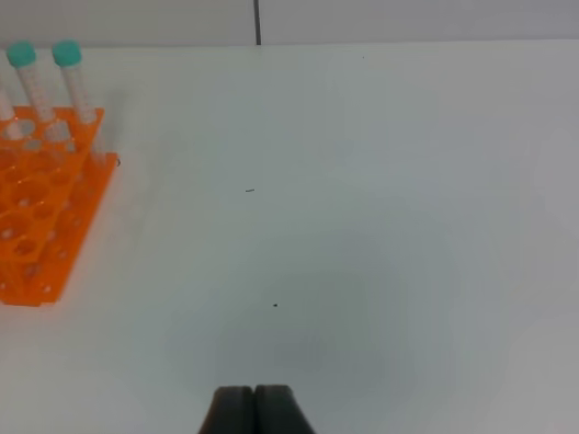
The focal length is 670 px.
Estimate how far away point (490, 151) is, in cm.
56.8
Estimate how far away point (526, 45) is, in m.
0.67
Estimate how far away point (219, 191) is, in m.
0.56
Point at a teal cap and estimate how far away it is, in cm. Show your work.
Location: (66, 52)
Endpoints: (54, 55), (80, 50)
Size in the image = √((80 − 54)² + (55 − 50)²) = 26 px
Physical size ≈ 1.9 cm
Depth = focal length × physical size / size in the image = 670 × 1.9 / 26 = 49.0 cm
